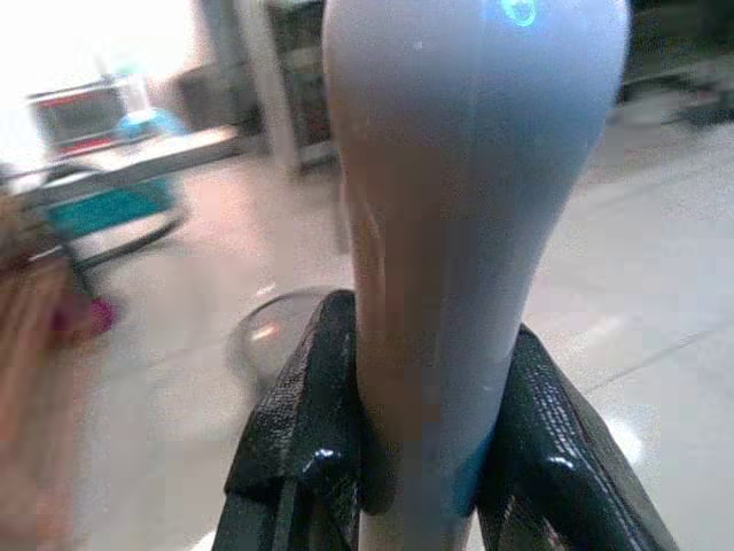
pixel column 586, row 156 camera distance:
5.7 cm
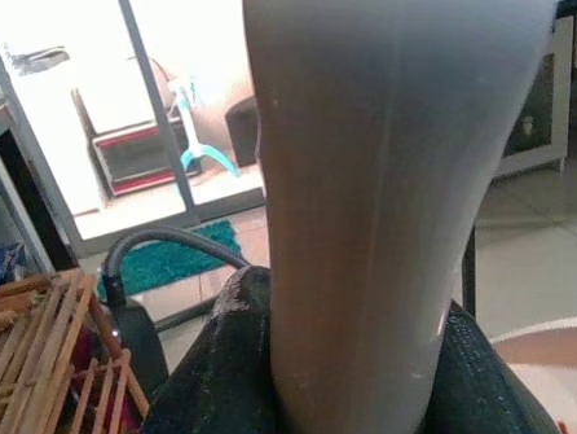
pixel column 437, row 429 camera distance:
5.9 cm
